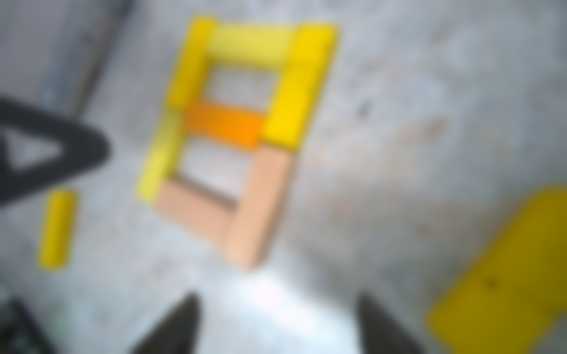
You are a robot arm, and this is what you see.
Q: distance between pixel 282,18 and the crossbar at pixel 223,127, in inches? 4.4
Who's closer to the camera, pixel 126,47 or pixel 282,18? pixel 282,18
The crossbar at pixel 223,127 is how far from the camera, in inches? 6.9
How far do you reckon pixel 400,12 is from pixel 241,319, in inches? 10.0
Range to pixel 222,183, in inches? 7.3
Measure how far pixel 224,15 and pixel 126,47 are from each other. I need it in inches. 6.6
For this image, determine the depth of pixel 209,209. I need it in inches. 6.7
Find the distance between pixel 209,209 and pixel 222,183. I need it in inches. 1.1
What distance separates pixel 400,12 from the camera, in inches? 5.9
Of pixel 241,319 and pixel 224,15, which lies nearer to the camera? pixel 241,319
